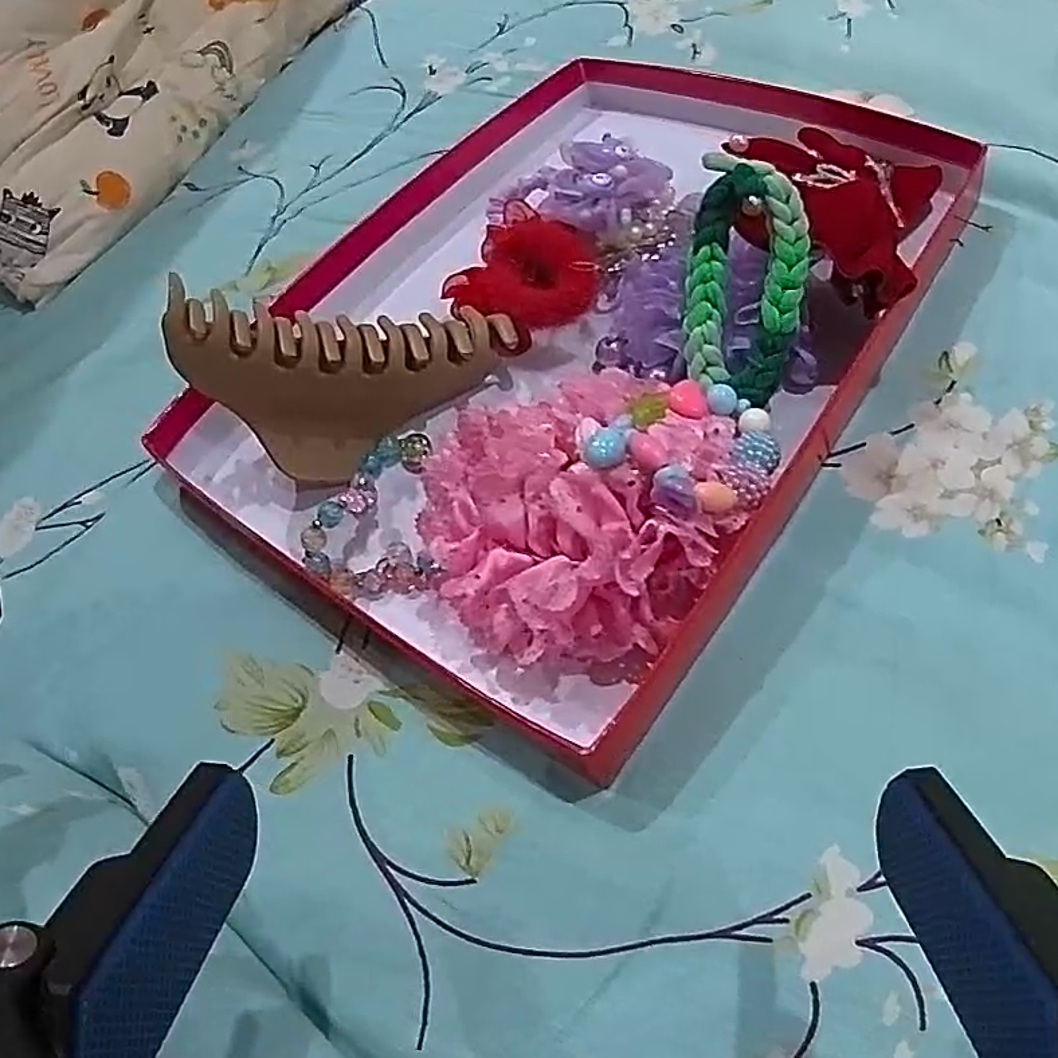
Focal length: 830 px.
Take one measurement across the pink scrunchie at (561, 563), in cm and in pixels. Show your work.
Actual span ≈ 8.4 cm
Edges: (490, 405), (658, 654)
Span in the image = sqrt((658 - 490)^2 + (654 - 405)^2) = 300 px
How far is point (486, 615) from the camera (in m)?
0.212
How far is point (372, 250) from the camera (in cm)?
32.8
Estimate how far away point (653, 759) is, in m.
0.203
